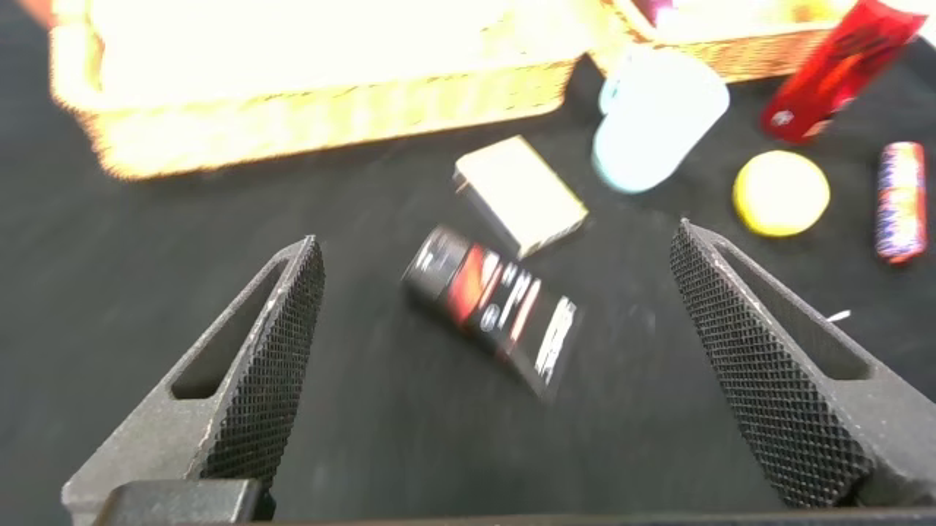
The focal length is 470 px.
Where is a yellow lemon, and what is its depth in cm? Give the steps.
Position in the image: (781, 184)
Opposite edges: (748, 162), (811, 225)
Span in the image = sqrt((811 - 748)**2 + (225 - 162)**2) = 89 px
Physical span ~ 7.3 cm
Depth = focal length * physical span / span in the image = 470 * 7.3 / 89 = 38.6 cm
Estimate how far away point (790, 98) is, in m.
0.47
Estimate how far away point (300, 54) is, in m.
0.44
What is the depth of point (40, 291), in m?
0.30
